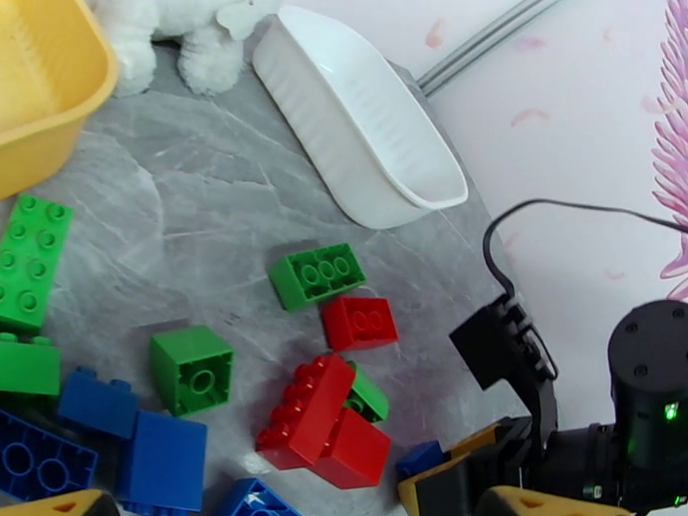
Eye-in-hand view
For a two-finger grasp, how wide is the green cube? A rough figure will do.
4 centimetres
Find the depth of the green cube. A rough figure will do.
19 centimetres
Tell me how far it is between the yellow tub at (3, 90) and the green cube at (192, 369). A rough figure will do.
22 centimetres
